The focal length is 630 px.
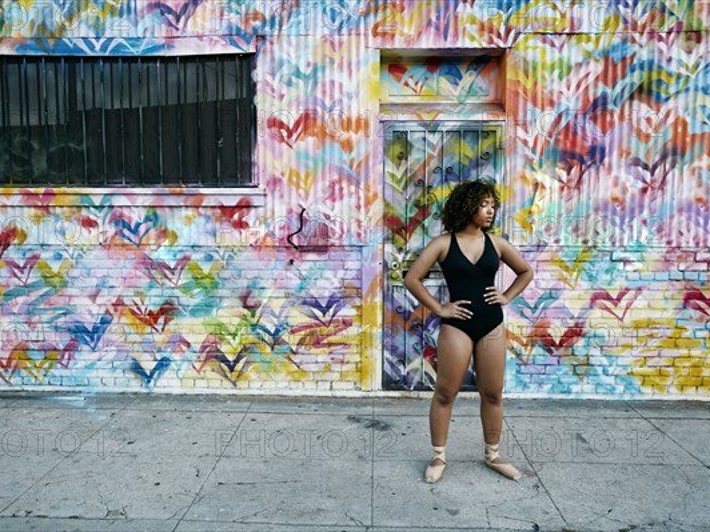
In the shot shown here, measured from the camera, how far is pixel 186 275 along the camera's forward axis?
5.69 m

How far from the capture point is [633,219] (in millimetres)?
5599

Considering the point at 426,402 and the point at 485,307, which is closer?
the point at 485,307

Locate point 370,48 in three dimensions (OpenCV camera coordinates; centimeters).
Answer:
(13, -190, 552)

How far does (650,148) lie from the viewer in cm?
555

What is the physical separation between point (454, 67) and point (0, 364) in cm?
496

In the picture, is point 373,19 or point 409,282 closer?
point 409,282

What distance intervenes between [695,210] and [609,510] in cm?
308

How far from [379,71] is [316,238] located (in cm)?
158

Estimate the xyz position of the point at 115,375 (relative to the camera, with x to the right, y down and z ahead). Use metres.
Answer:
(-2.19, 1.00, 5.76)

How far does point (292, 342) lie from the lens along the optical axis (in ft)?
18.7

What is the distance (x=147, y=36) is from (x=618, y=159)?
428 cm

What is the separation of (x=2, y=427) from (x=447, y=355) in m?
3.54

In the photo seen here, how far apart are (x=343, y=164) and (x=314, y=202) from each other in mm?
420

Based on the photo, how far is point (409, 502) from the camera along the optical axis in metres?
3.71

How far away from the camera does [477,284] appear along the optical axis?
12.9 ft

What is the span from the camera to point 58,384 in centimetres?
578

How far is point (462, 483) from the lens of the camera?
3.97 m

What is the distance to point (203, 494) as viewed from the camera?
12.5 ft

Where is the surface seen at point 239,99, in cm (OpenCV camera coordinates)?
(-103, -149, 566)
